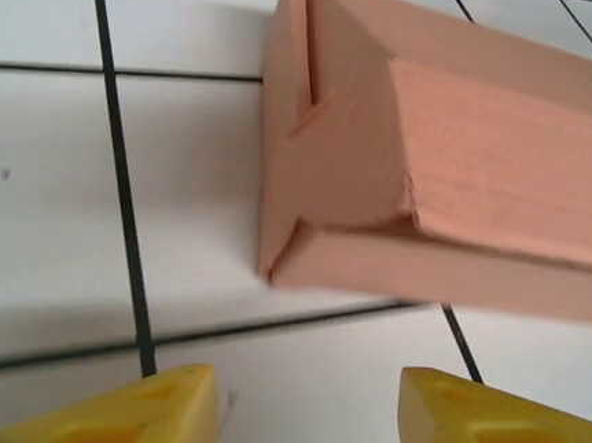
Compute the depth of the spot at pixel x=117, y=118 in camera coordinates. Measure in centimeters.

18.1 centimeters

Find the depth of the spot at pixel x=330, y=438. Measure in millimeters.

149 millimeters

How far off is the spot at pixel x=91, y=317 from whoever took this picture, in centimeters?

14.4 centimeters

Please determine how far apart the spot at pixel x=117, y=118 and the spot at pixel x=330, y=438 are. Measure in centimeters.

12.0 centimeters

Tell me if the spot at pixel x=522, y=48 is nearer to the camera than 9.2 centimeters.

Nope

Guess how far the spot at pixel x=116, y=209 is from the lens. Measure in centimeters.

16.3 centimeters

